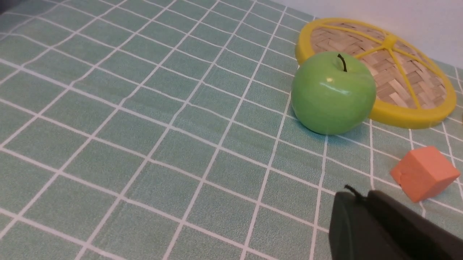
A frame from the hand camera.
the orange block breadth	4.8 cm
